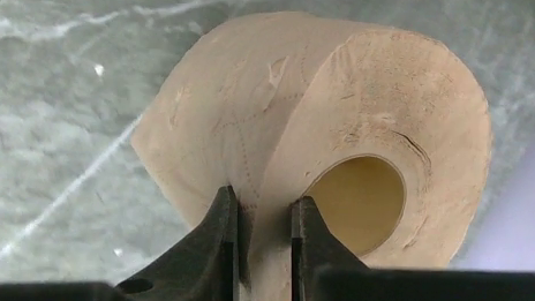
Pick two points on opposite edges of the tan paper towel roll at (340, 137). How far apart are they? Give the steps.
Real size ≈ 8.1 cm
Edges: (243, 206), (456, 58)
Size in pixels = √((456 − 243)² + (206 − 58)²) = 259 px
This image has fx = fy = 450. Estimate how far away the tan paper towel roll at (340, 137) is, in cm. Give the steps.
Distance = focal length × real size ÷ size in pixels = 450 × 8.1 ÷ 259 = 14.1 cm
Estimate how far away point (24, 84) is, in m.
0.21
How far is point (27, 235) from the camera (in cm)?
23.2
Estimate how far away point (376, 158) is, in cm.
15.5
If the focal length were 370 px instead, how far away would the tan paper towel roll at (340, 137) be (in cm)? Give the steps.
Distance = focal length × real size ÷ size in pixels = 370 × 8.1 ÷ 259 = 11.6 cm
